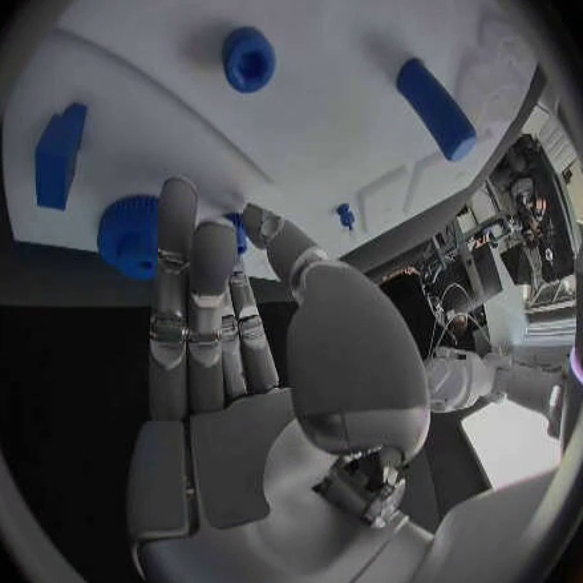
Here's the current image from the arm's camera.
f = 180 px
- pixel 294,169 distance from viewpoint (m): 0.100
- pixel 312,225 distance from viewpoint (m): 0.177
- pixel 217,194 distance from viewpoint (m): 0.096
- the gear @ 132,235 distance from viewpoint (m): 0.071
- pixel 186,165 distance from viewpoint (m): 0.069
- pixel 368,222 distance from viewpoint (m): 0.201
